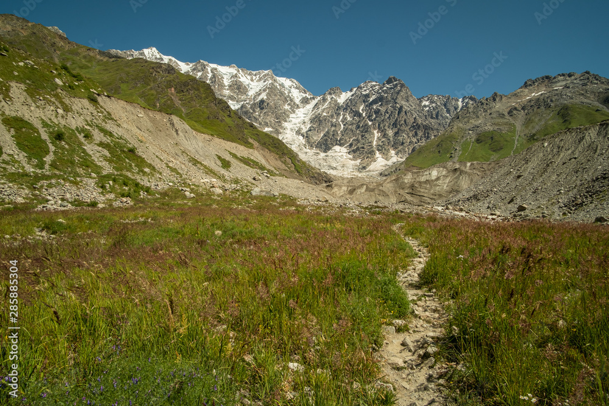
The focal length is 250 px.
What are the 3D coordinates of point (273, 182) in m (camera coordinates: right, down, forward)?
(-6.12, -4.00, 49.69)

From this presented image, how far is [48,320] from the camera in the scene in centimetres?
313

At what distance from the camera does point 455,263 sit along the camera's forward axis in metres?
6.11

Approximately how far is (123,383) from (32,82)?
41523 mm

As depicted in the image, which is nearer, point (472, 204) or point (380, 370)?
point (380, 370)

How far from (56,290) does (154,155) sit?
35.6 metres

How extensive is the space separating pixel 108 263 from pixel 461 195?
5547 cm

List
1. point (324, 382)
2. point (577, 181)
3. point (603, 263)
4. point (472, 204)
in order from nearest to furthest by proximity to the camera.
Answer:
point (324, 382) < point (603, 263) < point (577, 181) < point (472, 204)

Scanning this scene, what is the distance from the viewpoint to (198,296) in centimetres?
379

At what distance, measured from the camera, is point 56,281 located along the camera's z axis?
4.32 meters

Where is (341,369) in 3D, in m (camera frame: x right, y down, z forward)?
(0.43, 1.91, 2.88)

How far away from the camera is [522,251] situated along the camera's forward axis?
4.64 meters

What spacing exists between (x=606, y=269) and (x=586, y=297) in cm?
182

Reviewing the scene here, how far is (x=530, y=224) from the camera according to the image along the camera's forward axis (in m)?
11.4

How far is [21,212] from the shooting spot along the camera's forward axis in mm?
13586

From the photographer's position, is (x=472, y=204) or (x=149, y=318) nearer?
(x=149, y=318)

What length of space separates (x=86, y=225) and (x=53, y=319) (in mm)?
10657

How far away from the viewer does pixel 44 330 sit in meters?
2.96

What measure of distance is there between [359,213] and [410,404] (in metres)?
23.5

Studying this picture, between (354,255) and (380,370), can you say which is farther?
(354,255)

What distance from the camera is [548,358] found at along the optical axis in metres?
2.75

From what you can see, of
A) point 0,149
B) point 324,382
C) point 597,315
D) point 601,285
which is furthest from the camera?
point 0,149

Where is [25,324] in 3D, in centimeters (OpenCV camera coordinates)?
(-339, 148, 303)
